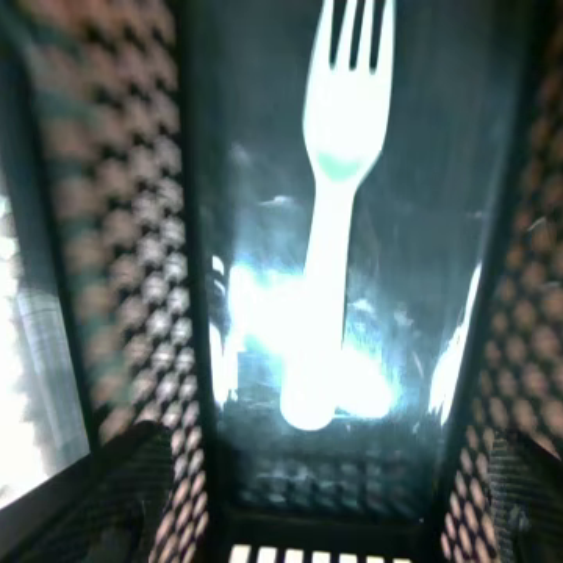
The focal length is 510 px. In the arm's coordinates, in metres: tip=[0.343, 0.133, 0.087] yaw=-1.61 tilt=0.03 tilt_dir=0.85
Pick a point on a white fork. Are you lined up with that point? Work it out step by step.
White fork: at (347, 102)
Spot straight below the gripper: (335, 275)
Error right in the picture ≈ 0.003 m
Error up in the picture ≈ 0.058 m
Picture right, in the arm's axes = (cos(yaw), sin(yaw)) = (cos(-1.61), sin(-1.61)) = (-0.039, -0.999)
Picture up, in the arm's axes = (-sin(yaw), cos(yaw)) = (0.999, -0.039)
Move = error right × picture right + error up × picture up = 0.003 × (-0.039, -0.999) + 0.058 × (0.999, -0.039) = (0.058, -0.005) m
Goal = tip + move = (0.343, 0.133) + (0.058, -0.005) = (0.401, 0.128) m
Length of the move = √(0.058² + (-0.005)²) = 0.058 m
Lined up (within 0.02 m)? 0.058 ≥ 0.02, so no
